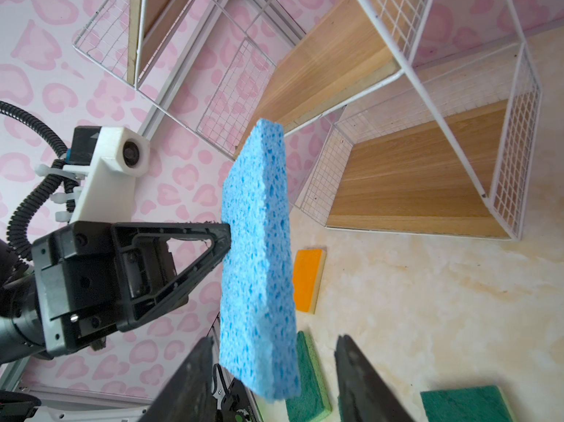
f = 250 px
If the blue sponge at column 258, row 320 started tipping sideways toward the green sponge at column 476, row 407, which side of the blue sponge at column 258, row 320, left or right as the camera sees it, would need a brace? right
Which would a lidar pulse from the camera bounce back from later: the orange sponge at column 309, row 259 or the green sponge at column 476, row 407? the orange sponge
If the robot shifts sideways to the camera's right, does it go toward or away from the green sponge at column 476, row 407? toward
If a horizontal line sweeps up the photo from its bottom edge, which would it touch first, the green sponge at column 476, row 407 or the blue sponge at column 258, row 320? the green sponge
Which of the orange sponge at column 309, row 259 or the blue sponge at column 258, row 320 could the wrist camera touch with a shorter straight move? the blue sponge
